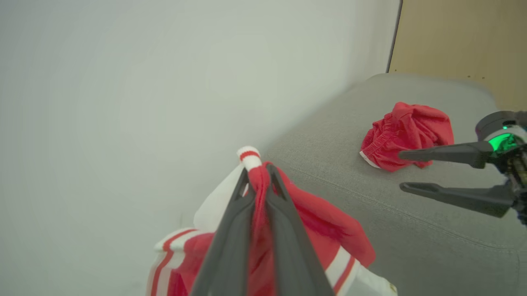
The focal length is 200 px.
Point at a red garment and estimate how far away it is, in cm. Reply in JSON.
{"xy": [414, 128], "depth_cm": 32.4}
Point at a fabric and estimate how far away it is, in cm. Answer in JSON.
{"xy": [447, 248], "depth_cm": 29.1}
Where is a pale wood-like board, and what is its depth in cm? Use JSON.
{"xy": [462, 38], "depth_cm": 103.2}
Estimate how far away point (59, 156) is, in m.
0.29
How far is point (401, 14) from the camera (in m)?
1.18
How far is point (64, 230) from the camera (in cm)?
32.4
